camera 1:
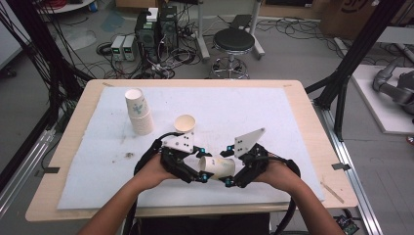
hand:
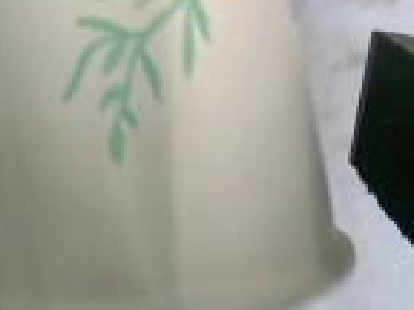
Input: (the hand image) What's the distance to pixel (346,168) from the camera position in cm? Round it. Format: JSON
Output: {"estimate_cm": 22}
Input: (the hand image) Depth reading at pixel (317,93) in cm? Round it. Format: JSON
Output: {"estimate_cm": 23}
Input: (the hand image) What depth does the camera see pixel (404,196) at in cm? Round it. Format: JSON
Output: {"estimate_cm": 10}
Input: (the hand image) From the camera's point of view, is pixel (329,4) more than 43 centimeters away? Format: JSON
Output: {"estimate": false}
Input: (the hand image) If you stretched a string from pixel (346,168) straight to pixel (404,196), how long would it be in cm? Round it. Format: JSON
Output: {"estimate_cm": 12}
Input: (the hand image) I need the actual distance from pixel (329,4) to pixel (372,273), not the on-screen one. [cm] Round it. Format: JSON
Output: {"estimate_cm": 10}
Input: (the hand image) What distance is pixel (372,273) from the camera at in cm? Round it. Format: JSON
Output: {"estimate_cm": 21}
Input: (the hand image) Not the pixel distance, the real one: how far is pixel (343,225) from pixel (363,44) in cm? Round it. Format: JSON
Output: {"estimate_cm": 7}
